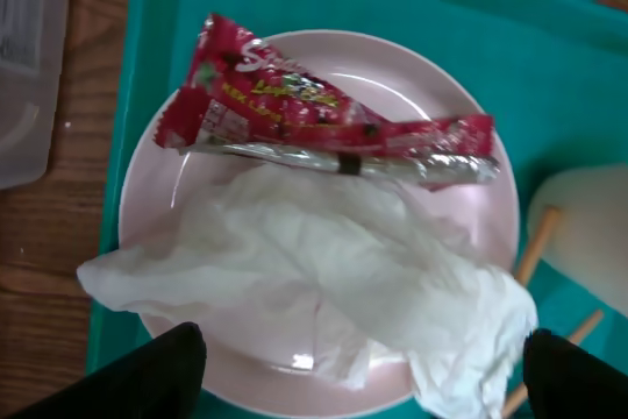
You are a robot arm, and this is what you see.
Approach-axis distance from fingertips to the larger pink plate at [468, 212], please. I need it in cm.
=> 11 cm
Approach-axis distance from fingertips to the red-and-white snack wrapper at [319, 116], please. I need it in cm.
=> 9 cm
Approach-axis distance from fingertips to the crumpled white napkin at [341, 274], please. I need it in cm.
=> 5 cm
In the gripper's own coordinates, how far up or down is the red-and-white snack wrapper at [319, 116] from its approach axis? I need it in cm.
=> 4 cm up
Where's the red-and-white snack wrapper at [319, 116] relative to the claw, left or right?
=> left
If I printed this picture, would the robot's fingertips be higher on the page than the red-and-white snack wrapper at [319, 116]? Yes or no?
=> no
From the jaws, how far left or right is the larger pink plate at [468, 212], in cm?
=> 6 cm right
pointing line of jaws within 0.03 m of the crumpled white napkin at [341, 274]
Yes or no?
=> yes
